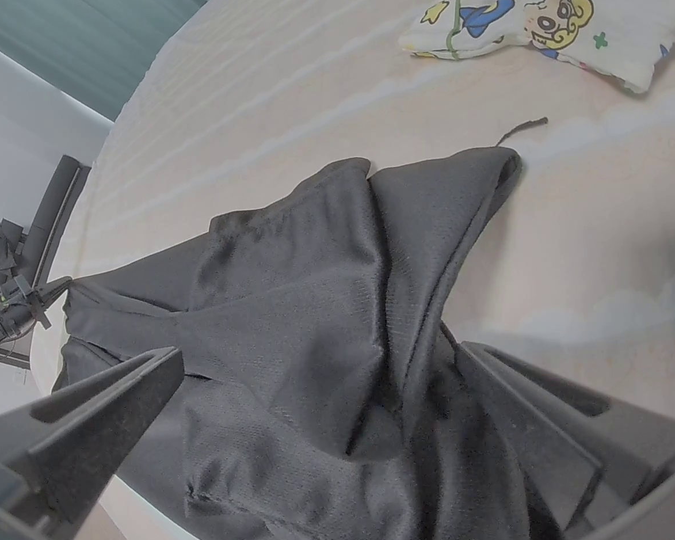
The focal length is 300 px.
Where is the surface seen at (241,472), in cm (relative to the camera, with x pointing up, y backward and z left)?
(-10.7, -14.0, 4.7)

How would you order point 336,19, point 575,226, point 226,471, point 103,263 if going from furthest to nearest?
1. point 103,263
2. point 336,19
3. point 226,471
4. point 575,226

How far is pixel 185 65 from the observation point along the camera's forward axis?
549mm

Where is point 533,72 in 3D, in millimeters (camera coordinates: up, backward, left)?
(97, -119, -107)

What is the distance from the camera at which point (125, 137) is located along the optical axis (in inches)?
26.36

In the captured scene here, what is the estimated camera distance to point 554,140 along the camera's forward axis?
11.1cm

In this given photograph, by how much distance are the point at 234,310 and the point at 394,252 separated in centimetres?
9.4

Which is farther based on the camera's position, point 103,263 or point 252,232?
point 103,263

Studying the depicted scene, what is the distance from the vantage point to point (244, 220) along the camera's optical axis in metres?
0.188

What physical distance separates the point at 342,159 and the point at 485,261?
0.340 ft

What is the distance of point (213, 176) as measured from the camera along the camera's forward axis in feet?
0.876

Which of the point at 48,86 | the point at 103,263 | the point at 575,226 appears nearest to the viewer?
the point at 575,226

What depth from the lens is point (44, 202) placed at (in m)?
1.480

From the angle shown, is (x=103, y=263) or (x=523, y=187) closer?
(x=523, y=187)

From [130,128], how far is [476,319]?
0.952m

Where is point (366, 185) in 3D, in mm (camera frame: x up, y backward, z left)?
(40, -138, -14)

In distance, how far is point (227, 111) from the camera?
0.985ft

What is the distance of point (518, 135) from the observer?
121 millimetres

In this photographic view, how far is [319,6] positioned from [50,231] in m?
2.323

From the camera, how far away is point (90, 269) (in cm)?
44.2

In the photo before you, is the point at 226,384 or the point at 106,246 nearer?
the point at 226,384

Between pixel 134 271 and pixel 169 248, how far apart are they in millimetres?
60

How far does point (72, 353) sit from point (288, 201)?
1.393 feet
